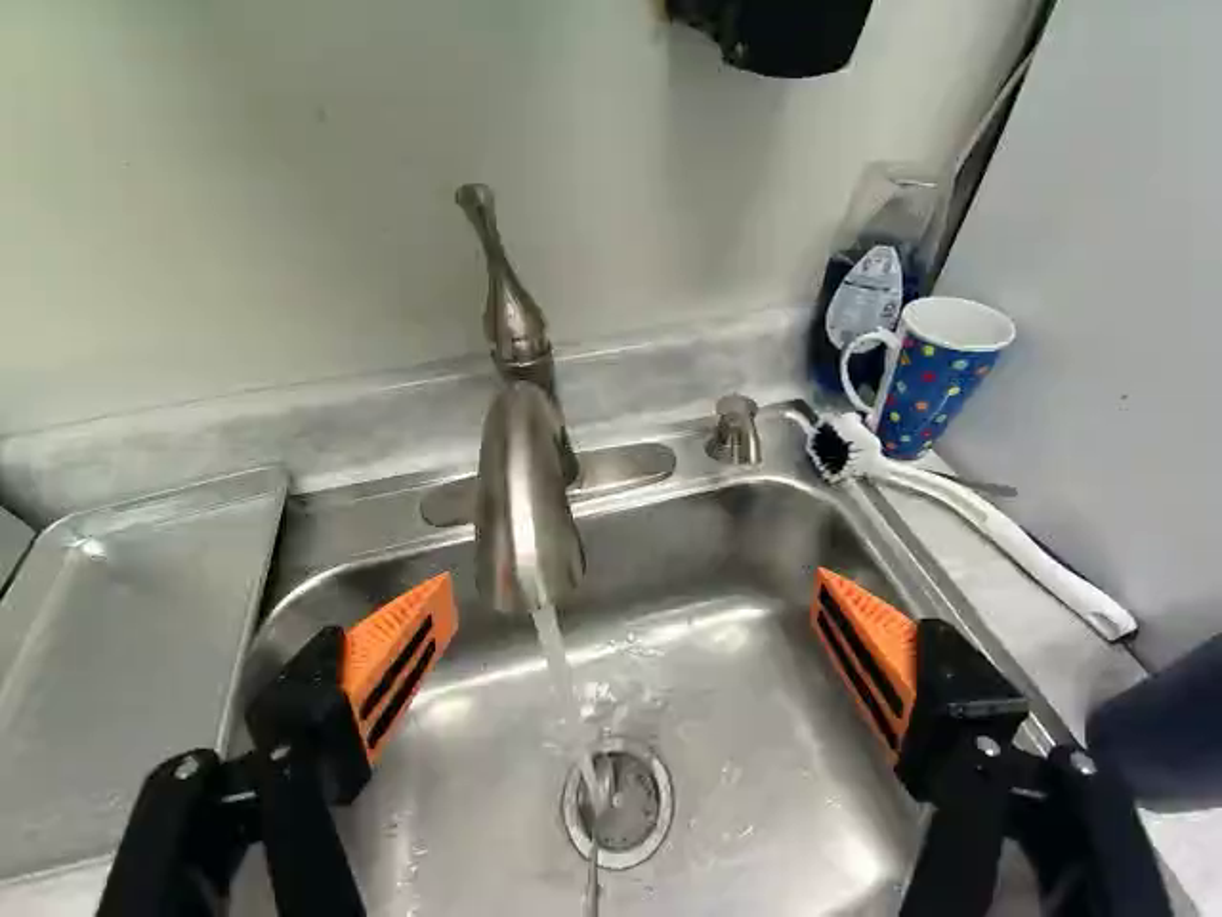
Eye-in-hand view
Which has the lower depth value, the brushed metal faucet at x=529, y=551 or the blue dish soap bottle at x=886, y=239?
The brushed metal faucet
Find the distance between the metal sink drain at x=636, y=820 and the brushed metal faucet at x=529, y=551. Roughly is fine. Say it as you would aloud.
Forty-one centimetres
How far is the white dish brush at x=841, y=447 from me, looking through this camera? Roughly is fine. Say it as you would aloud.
Forty-three centimetres
